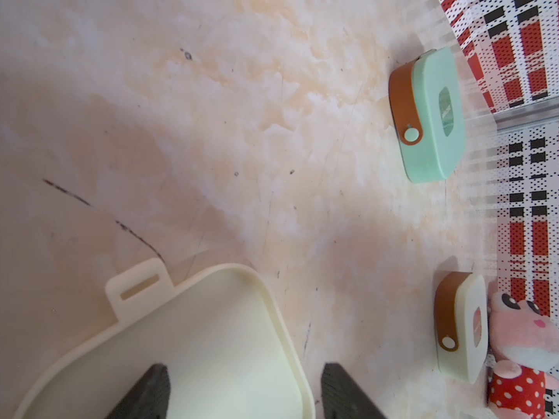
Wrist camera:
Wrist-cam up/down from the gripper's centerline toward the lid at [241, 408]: down
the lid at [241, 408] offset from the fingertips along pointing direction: 0.012 m
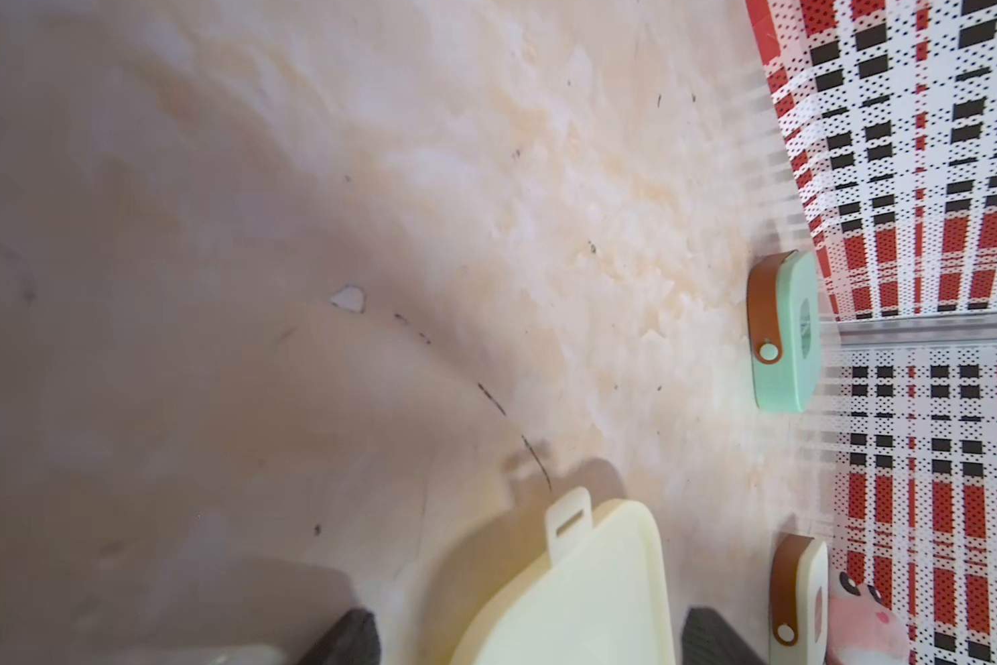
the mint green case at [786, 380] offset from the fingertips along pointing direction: 0.220 m
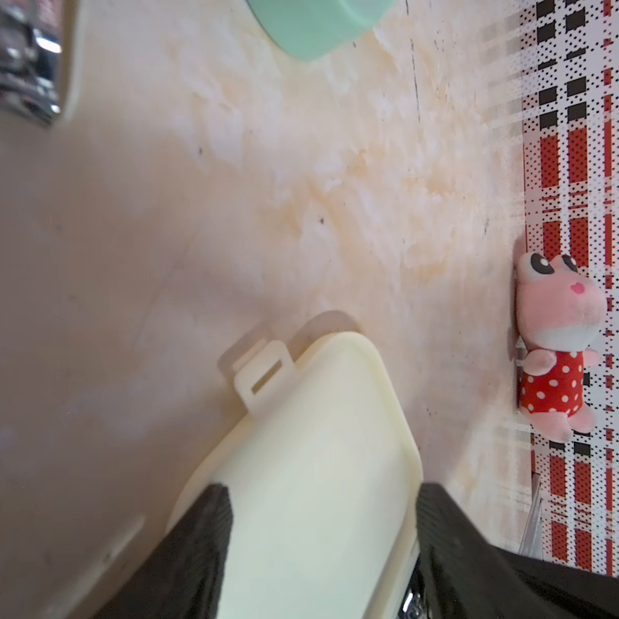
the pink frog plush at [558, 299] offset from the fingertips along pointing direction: 0.279 m
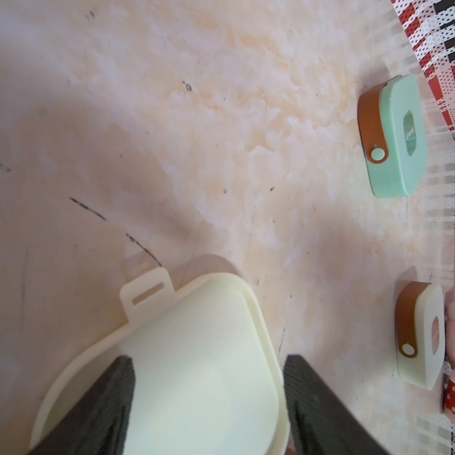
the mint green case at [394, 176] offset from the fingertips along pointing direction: 0.176 m
